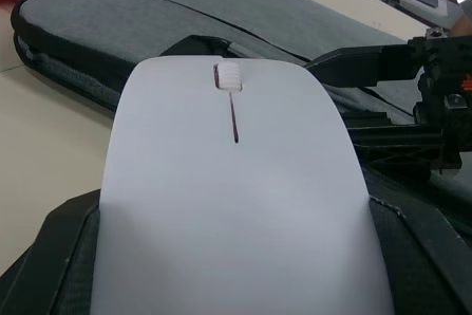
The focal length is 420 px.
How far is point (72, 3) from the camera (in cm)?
26.8
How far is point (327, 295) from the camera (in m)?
0.069
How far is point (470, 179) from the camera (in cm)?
23.9
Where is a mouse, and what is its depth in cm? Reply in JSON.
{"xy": [242, 297], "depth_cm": 6.8}
